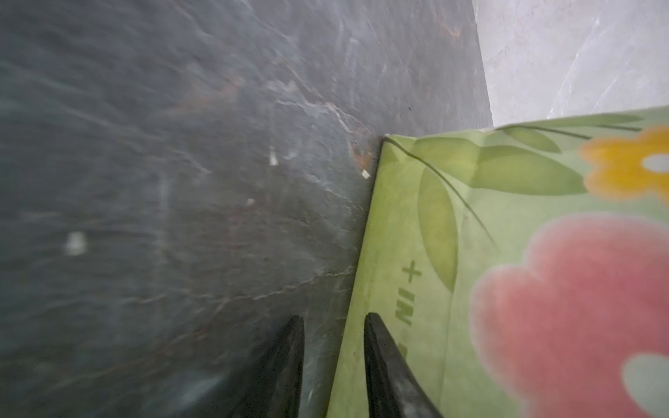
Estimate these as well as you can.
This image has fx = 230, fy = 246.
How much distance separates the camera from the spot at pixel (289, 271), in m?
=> Roughly 0.093 m.
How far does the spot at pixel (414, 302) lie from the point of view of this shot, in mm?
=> Roughly 103 mm.
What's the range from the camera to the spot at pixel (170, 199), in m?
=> Roughly 0.063 m.
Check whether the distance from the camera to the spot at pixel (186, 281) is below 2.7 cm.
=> No.
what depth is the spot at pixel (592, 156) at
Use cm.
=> Roughly 8.7 cm.
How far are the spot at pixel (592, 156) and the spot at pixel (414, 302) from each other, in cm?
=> Roughly 8.4 cm.
